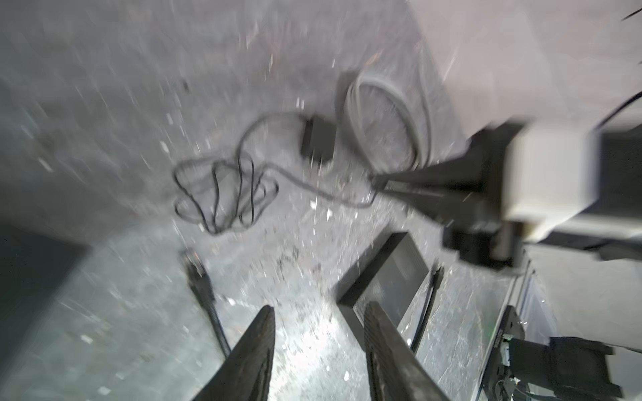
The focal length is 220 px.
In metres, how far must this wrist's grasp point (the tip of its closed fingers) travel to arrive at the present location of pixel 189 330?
0.150

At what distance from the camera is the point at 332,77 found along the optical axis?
35.2cm

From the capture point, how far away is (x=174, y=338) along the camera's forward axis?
178 millimetres

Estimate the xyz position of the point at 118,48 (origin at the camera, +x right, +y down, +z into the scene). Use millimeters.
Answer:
(-181, -119, 201)

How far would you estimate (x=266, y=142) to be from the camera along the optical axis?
26.2cm

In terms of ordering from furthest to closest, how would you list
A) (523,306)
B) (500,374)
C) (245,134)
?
(523,306) > (500,374) > (245,134)

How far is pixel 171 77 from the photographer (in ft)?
0.722

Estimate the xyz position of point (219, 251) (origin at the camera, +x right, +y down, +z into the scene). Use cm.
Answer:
(-9.3, 5.3, 20.9)

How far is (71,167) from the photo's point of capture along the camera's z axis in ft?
0.549

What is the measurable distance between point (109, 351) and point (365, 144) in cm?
32.3

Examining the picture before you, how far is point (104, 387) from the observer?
6.00 inches

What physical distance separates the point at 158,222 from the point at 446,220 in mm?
230

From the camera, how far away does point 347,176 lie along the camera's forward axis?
12.63 inches

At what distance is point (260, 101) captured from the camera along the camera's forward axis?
0.885 ft

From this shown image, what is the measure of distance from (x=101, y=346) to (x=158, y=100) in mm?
188

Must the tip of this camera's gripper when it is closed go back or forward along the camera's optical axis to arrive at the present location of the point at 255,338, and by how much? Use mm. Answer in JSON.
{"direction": "back", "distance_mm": 20}

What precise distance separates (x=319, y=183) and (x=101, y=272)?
0.214 m

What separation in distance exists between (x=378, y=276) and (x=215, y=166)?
220 mm

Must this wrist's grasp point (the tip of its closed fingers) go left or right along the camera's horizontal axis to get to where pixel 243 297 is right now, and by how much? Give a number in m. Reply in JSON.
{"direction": "left", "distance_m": 0.071}

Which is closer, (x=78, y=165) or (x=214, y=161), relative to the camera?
(x=78, y=165)

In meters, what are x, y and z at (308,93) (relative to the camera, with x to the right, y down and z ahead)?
(-0.015, -0.127, 0.316)

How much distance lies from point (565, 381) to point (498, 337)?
103 millimetres

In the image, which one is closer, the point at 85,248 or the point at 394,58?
the point at 85,248

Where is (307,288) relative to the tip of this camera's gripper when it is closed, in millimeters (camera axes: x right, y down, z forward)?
(-13, 51, 154)

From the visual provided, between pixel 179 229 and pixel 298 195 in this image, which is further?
pixel 298 195

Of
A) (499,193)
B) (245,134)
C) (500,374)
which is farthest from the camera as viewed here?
(500,374)

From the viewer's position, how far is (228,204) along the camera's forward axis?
0.730 ft
